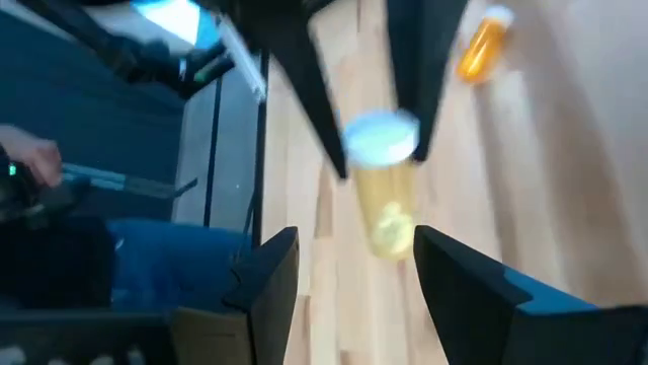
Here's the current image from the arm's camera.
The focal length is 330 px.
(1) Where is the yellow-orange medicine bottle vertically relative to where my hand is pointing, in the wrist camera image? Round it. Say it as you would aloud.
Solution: Up by six centimetres
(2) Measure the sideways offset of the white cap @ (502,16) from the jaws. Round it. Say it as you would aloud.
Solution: Right by fifteen centimetres
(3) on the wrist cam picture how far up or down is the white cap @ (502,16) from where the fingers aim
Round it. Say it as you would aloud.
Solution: Up by nine centimetres
